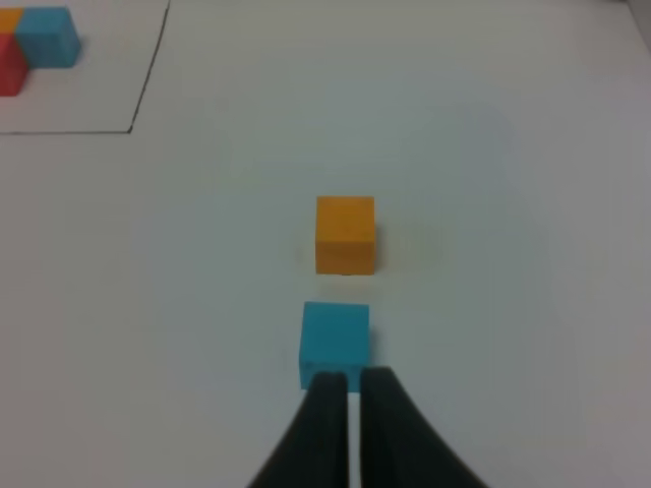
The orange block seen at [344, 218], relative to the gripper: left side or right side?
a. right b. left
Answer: a
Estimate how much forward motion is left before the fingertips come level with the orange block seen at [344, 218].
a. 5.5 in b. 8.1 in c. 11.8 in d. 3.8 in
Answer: c
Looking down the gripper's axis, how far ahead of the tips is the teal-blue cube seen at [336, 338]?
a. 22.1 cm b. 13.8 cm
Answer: a
